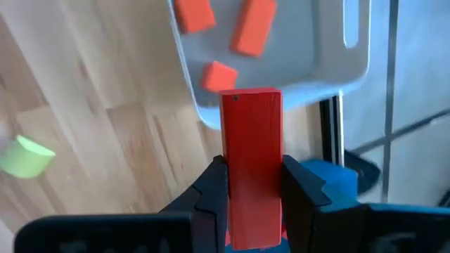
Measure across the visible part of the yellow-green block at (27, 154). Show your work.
True size ~ 3.7 cm
Endpoints: (16, 176), (34, 141)
Size in pixels = sqrt((34 - 16)**2 + (176 - 141)**2) = 39 px
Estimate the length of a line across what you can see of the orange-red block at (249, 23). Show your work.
True size ~ 3.6 cm
Endpoints: (238, 20), (269, 30)
Size in pixels = sqrt((269 - 238)**2 + (30 - 20)**2) = 33 px
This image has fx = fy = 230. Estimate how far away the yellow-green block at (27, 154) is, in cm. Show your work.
Distance from the camera = focal length * true size / size in pixels = 230 * 3.7 / 39 = 21.8 cm
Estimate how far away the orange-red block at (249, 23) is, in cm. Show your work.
Distance from the camera = focal length * true size / size in pixels = 230 * 3.6 / 33 = 25.1 cm
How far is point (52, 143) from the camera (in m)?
0.23
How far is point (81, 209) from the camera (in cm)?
26.2
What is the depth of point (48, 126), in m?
0.23
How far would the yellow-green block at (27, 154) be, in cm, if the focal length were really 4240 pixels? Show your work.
Distance from the camera = focal length * true size / size in pixels = 4240 * 3.7 / 39 = 402.3 cm
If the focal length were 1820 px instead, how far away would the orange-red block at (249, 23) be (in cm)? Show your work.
Distance from the camera = focal length * true size / size in pixels = 1820 * 3.6 / 33 = 198.5 cm
